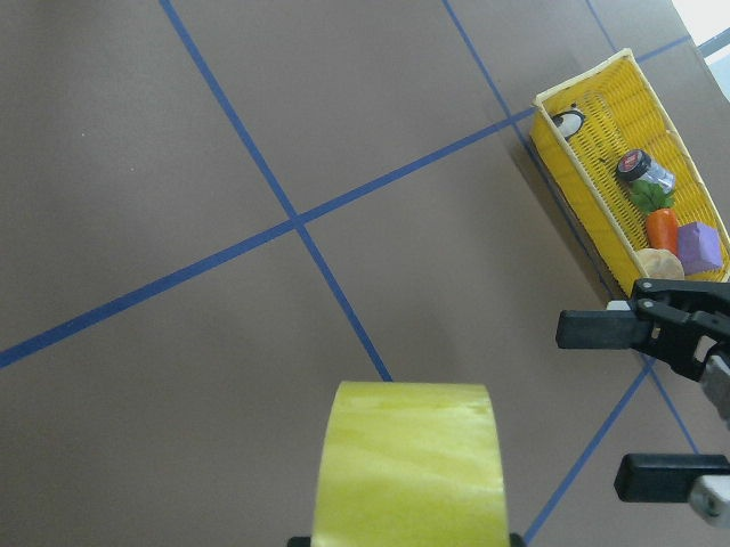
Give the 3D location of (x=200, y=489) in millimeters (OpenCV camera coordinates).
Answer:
(-122, 158, 392)

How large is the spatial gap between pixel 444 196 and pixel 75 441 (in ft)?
1.437

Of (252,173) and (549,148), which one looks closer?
(252,173)

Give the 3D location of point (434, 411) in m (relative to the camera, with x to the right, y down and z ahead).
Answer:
(0.021, 0.041, 0.160)

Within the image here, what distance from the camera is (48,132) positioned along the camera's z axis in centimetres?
40.4

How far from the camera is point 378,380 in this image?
0.500 metres

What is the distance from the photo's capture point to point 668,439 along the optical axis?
71.9cm

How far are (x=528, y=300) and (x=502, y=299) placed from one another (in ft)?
0.147

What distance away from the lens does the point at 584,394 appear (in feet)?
2.140

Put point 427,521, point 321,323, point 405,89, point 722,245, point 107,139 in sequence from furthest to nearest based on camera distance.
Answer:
1. point 722,245
2. point 405,89
3. point 321,323
4. point 107,139
5. point 427,521

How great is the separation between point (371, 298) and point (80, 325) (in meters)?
0.254

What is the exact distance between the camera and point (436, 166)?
0.623m

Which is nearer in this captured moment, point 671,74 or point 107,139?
point 107,139

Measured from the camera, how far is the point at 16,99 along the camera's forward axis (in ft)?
1.306

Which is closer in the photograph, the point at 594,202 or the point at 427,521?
the point at 427,521

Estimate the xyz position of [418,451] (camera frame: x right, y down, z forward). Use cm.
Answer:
(1.5, 4.9, 14.7)

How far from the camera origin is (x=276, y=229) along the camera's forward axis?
486 mm

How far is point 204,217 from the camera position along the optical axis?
452 mm

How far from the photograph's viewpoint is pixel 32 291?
14.55 inches

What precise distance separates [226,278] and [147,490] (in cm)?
17.1

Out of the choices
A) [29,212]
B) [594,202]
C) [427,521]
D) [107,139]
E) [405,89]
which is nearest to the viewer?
[427,521]

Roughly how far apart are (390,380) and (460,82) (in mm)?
410

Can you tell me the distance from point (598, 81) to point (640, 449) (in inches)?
20.89
